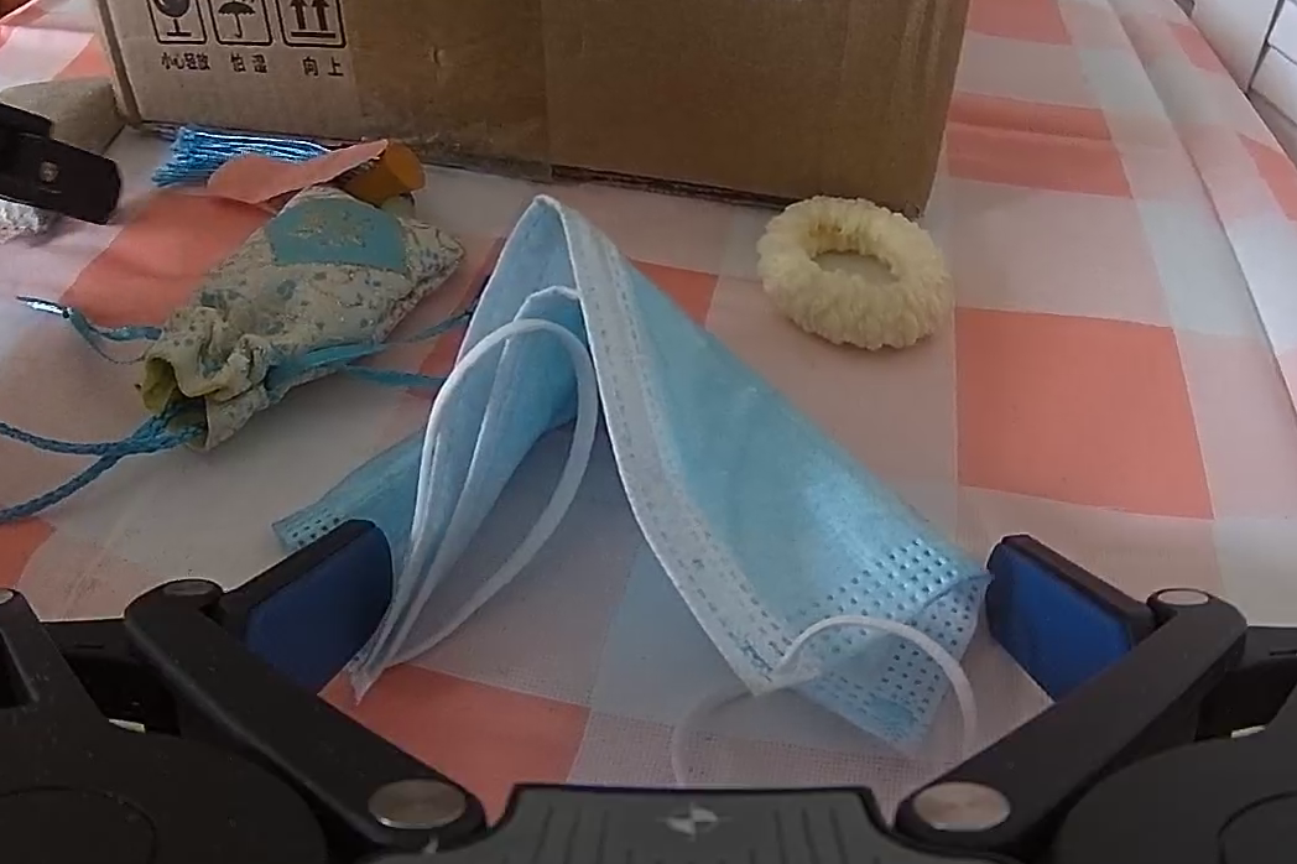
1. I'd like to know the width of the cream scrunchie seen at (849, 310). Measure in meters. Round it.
0.05m
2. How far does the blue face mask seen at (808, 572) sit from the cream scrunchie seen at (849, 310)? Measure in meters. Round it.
0.09m
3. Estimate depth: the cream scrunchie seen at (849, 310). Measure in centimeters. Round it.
20cm
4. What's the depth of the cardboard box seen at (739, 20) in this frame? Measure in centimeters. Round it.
20cm
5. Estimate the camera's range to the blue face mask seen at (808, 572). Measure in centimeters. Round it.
12cm
